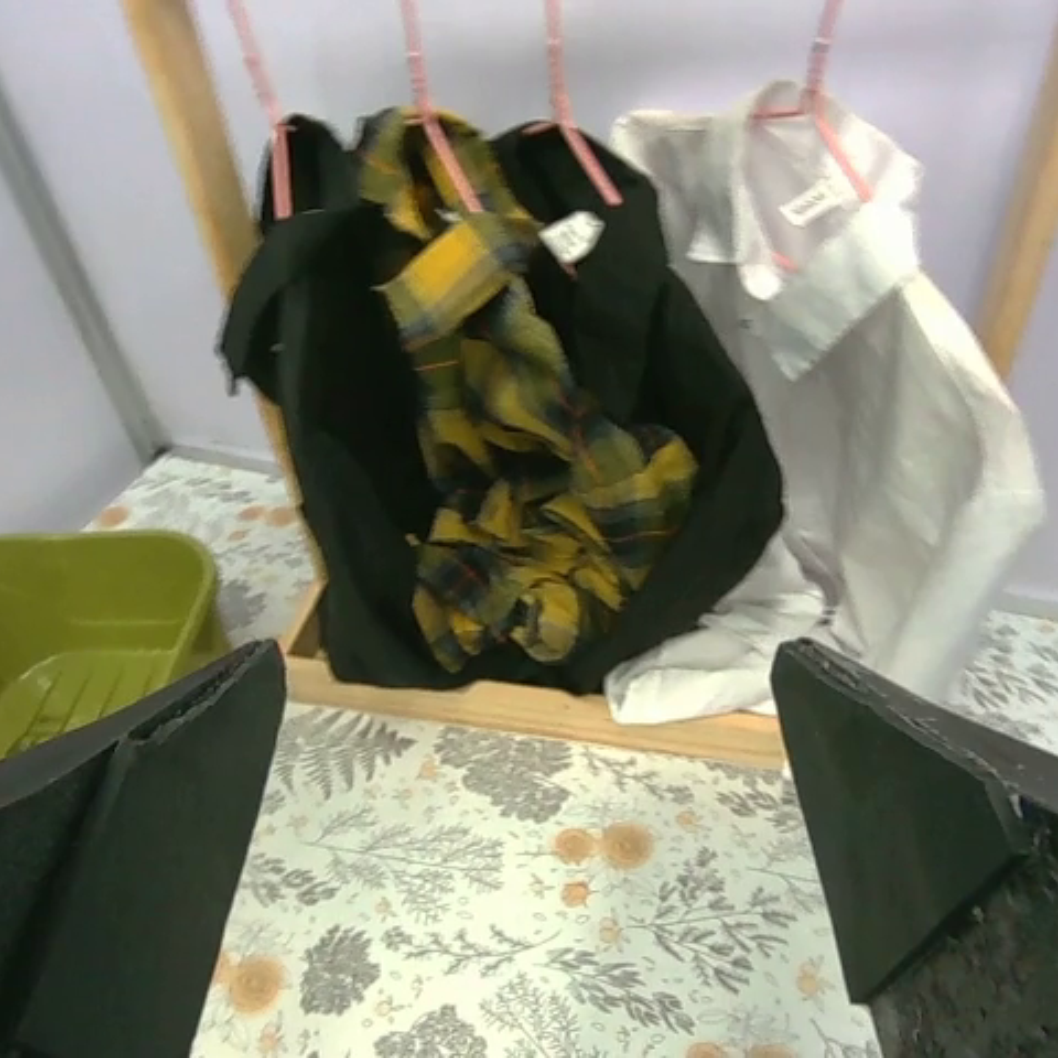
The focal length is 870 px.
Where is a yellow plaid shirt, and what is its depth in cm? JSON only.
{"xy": [527, 472], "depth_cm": 72.9}
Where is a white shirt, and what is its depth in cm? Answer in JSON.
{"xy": [913, 497], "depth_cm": 51.3}
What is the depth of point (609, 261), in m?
0.477
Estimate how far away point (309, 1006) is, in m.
0.601
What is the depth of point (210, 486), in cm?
105.6
